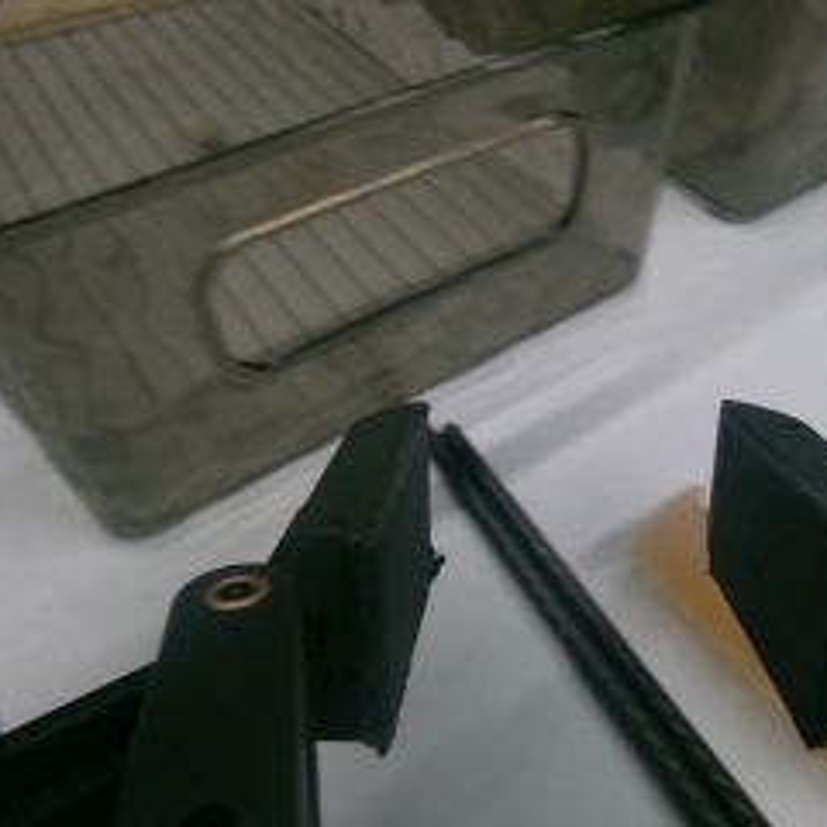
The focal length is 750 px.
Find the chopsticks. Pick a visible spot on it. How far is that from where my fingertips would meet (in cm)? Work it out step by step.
Where the fingertips would meet: at (570, 463), depth ≈ 11.4 cm
Chopsticks: at (559, 597), depth ≈ 15.3 cm
Forward = object depth − fingertip depth = 15.3 − 11.4 = 3.9 cm
Right of the fingertips ≈ 0.1 cm
Down from the fingertips ≈ 3.0 cm
Distance = √(forward² + right² + down²) = √(3.9² + 0.1² + 3.0²) = 4.9 cm
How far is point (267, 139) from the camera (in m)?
0.116
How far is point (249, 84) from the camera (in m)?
0.271
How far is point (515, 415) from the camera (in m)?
0.183
